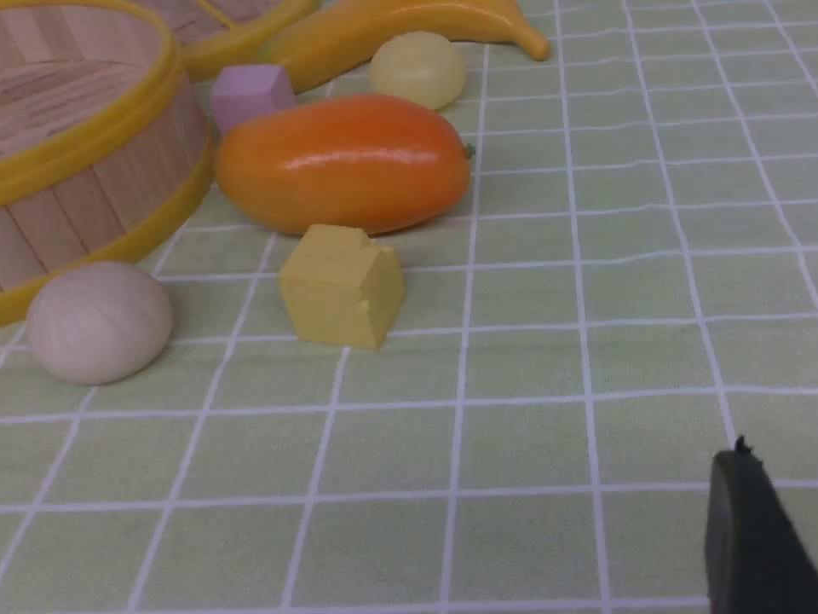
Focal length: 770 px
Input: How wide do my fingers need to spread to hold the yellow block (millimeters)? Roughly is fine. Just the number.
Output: 52
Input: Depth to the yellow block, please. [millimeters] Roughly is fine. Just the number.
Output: 297
